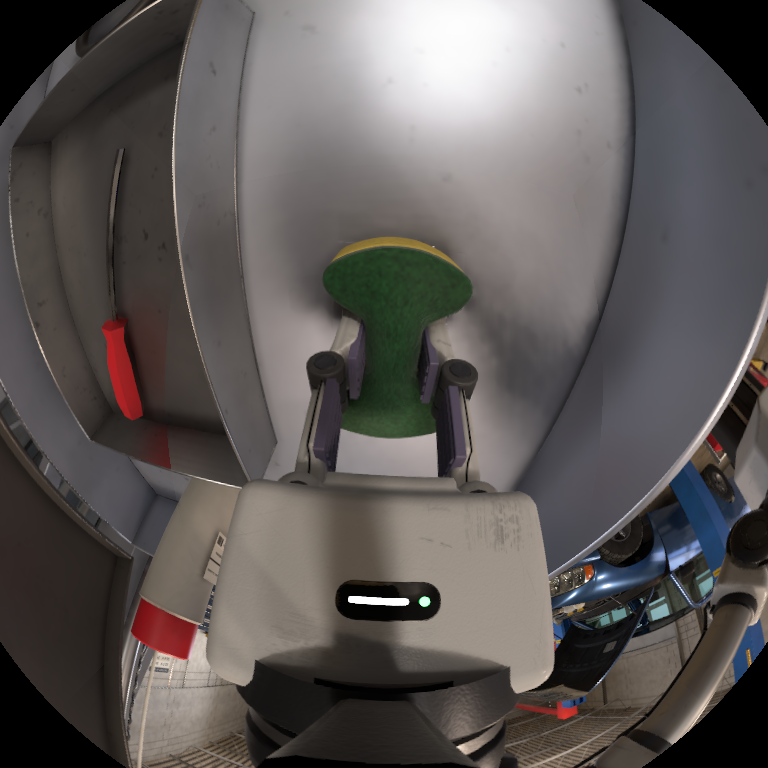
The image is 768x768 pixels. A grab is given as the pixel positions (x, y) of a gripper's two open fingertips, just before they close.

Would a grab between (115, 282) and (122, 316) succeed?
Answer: No

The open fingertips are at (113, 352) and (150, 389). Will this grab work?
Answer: Yes

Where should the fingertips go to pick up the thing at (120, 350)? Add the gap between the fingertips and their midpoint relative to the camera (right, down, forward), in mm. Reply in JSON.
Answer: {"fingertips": [[108, 312], [133, 316]], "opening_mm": 34, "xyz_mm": [-194, -51, 135]}

